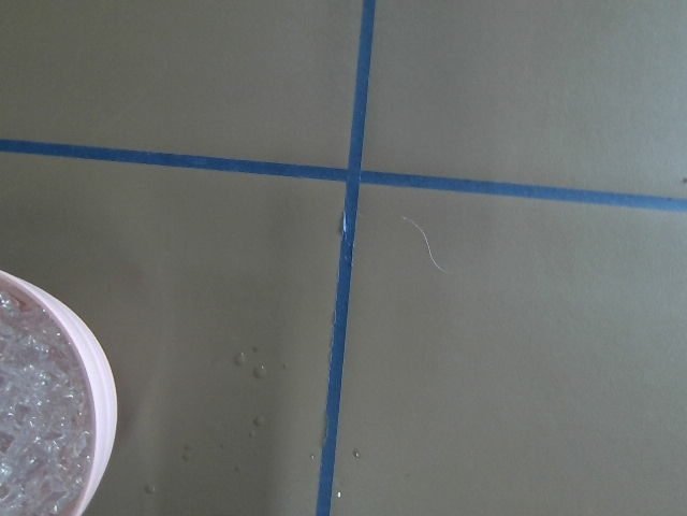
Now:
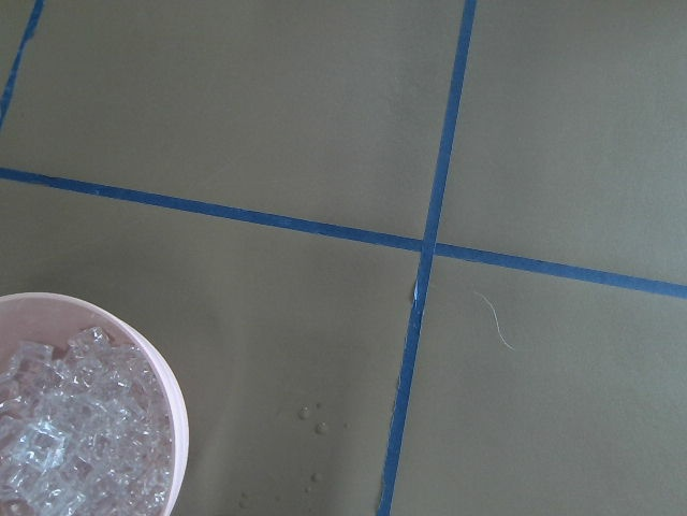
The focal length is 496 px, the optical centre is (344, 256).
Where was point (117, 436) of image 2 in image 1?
[38, 403]
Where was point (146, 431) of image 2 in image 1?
[70, 394]
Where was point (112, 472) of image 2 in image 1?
[38, 440]
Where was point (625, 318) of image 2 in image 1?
[553, 230]
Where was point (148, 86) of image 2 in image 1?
[30, 23]
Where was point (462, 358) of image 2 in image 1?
[396, 286]
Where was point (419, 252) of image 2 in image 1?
[344, 181]
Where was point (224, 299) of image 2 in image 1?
[143, 250]
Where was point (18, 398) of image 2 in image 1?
out of view
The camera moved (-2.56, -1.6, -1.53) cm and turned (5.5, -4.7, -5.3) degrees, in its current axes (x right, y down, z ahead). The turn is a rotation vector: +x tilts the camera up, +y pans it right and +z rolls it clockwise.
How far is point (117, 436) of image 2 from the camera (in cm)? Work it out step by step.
Same point in image 1: (38, 403)
Lens distortion: small
Without the rotation = (38, 403) rotated by (-5.5, 4.7, 5.3) degrees = (69, 421)
Parallax in x = 69 - 117 = -48 px
Pixels from centre = 69 - 344 = -275 px
Depth = (focal length * move right - pixels from centre * move ahead) / parallax = (496 * (-2.56) - (-275) * (-1.53)) / (-48) = (-1269.76 - 420.75) / (-48) = -1690.51 / (-48) = 35.2 cm
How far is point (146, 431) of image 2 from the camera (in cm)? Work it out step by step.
Same point in image 1: (70, 394)
Lens distortion: small
Without the rotation = (70, 394) rotated by (-5.5, 4.7, 5.3) degrees = (101, 416)
Parallax in x = 101 - 146 = -45 px
Pixels from centre = 101 - 344 = -243 px
Depth = (focal length * move right - pixels from centre * move ahead) / parallax = (496 * (-2.56) - (-243) * (-1.53)) / (-45) = (-1269.76 - 371.79) / (-45) = -1641.55 / (-45) = 36.5 cm
